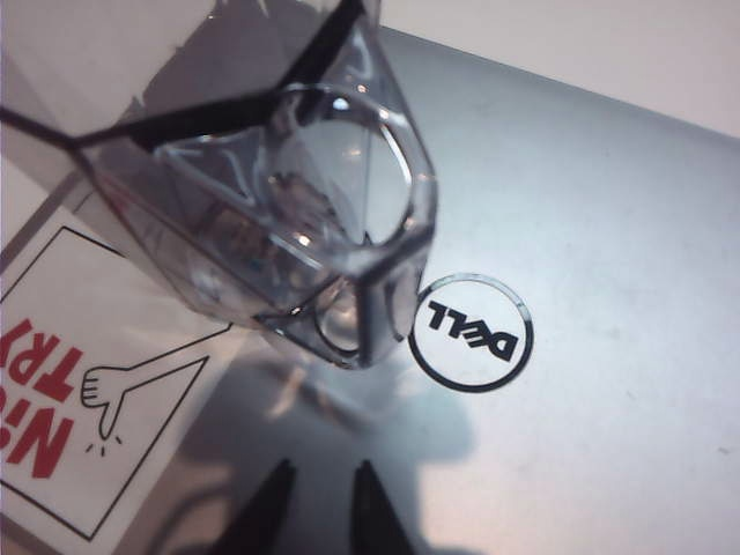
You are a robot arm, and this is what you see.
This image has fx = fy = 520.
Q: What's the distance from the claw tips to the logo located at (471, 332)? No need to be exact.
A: 0.09 m
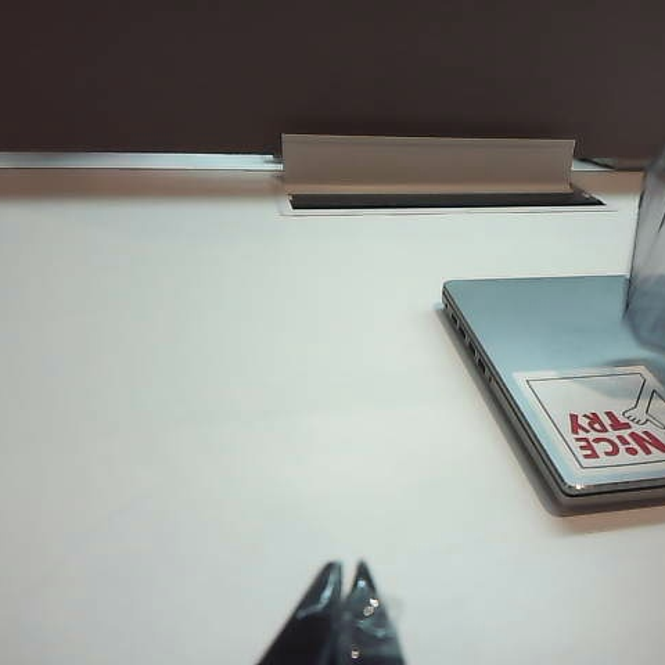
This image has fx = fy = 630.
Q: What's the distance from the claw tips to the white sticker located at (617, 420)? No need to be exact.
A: 0.29 m
